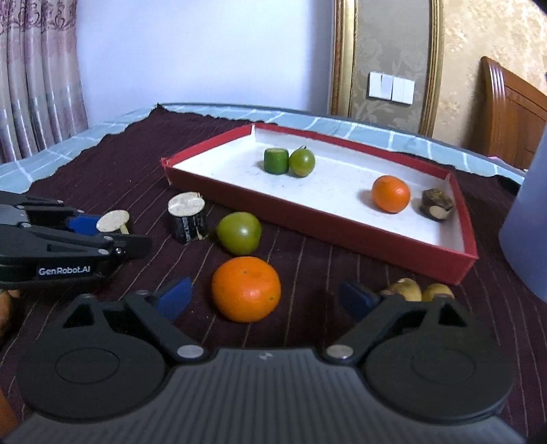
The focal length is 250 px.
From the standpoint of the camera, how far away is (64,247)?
11.3 cm

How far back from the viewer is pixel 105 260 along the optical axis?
13.4 cm

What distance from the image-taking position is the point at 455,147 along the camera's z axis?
0.477 metres

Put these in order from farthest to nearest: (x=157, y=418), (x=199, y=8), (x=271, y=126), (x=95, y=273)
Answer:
(x=199, y=8) → (x=271, y=126) → (x=95, y=273) → (x=157, y=418)

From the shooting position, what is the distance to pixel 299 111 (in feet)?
2.121

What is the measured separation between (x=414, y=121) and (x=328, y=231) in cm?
85.3

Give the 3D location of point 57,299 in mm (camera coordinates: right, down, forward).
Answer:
(-164, 66, 142)

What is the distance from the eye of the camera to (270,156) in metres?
0.310

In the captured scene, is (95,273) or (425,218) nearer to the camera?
(95,273)

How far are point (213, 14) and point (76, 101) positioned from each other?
0.817 meters

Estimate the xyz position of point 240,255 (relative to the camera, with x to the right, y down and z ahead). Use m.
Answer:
(-0.019, 0.031, 0.196)

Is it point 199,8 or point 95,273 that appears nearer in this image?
point 95,273

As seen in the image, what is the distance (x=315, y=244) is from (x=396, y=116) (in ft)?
2.703

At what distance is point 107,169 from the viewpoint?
354mm

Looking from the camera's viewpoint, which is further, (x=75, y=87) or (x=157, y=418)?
(x=75, y=87)

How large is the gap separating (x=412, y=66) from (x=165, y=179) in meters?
0.890

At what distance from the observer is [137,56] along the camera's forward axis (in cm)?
90.3

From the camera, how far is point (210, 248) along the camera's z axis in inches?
8.09

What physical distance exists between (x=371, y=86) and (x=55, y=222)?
0.924 m

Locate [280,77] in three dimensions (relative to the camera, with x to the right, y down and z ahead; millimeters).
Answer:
(60, -539, 888)

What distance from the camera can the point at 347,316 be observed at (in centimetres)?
15.5

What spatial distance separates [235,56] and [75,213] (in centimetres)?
93.9

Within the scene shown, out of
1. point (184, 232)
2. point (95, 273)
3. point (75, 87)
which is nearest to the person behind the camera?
point (95, 273)
